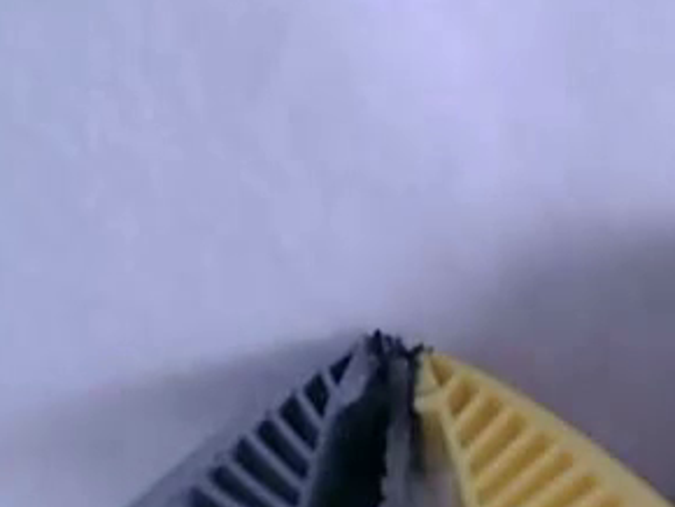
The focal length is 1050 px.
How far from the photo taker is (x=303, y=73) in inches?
5.55

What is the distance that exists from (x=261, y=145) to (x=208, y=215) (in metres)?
0.012

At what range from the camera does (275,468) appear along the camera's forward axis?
10.9cm

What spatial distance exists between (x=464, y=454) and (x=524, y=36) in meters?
0.059

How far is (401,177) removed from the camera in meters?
0.144

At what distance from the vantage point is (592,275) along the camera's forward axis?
0.479 ft

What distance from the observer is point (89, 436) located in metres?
0.150

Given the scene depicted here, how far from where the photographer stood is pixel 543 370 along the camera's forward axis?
0.149 m

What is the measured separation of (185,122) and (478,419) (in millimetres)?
57

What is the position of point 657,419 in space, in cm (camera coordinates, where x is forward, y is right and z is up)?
(15.0, 4.6, -2.4)

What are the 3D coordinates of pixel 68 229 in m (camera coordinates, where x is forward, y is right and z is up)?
(0.145, -0.035, 0.003)

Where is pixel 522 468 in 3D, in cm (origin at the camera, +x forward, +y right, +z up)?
(11.0, 1.9, -2.3)

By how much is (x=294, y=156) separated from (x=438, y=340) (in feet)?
0.107

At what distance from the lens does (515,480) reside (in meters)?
0.108

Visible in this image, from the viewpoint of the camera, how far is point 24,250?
0.145 m

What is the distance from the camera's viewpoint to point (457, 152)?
14.3 centimetres

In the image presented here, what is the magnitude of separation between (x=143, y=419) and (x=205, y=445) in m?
0.038
